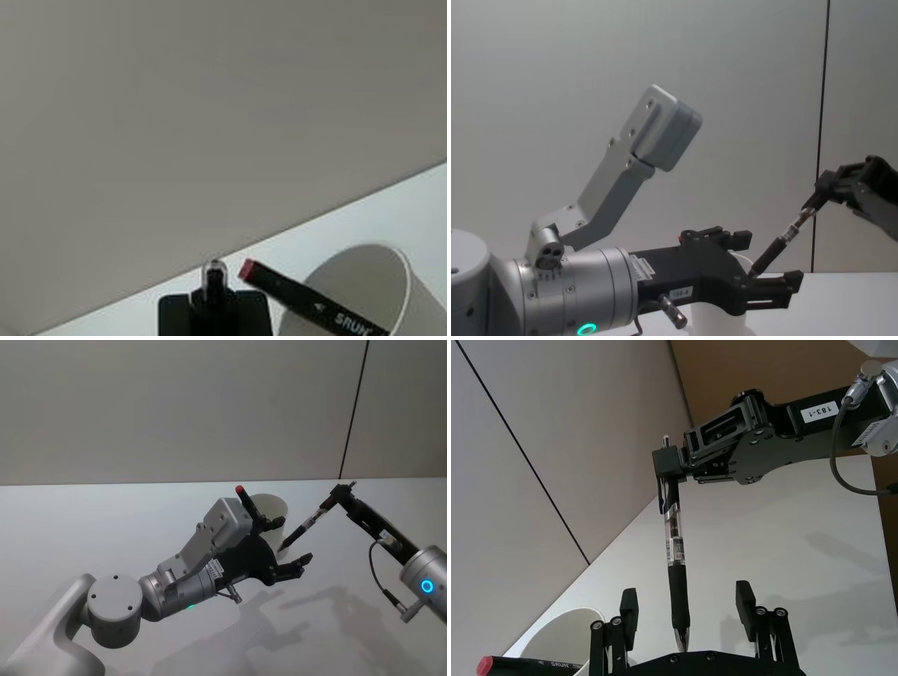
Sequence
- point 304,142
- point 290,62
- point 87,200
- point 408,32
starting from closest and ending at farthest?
point 408,32 < point 290,62 < point 304,142 < point 87,200

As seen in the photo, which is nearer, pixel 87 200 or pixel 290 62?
pixel 290 62

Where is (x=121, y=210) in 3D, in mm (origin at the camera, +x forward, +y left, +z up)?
(724, 109, -45)

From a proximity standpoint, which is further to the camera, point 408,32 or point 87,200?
point 87,200

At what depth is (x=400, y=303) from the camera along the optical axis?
392 millimetres

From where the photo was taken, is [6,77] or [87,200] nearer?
[6,77]

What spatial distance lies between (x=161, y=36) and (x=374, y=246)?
265 millimetres

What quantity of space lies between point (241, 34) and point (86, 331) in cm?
48.6

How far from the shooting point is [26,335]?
100.2 cm

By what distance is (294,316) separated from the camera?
39.0 cm

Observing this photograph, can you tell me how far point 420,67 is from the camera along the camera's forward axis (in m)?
0.506

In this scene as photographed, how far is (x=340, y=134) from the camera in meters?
0.573

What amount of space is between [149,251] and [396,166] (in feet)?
1.017

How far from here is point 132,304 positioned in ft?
2.649

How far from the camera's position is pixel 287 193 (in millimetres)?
640

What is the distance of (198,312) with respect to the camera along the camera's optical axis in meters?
0.164

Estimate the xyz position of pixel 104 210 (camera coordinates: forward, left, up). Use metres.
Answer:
(0.733, 0.129, -0.046)

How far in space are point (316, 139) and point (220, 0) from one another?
0.151 metres

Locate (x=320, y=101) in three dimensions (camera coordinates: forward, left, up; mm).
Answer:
(555, -79, 55)

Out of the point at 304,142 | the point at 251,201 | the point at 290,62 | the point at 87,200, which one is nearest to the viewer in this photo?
the point at 290,62

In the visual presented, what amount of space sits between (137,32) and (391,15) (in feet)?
0.670

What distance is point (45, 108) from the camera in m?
0.641

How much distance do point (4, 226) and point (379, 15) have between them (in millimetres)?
531
